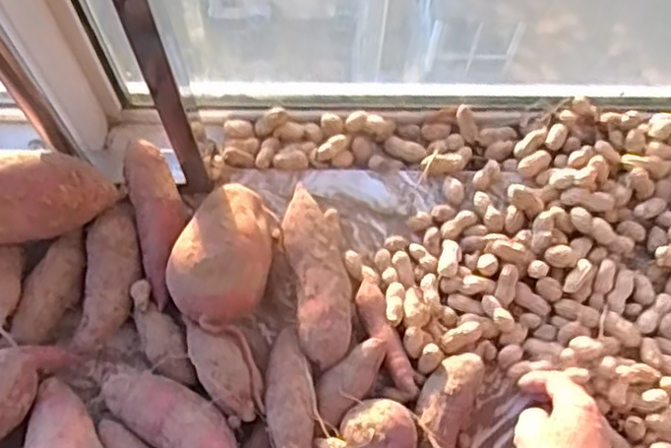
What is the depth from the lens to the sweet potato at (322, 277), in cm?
57.2
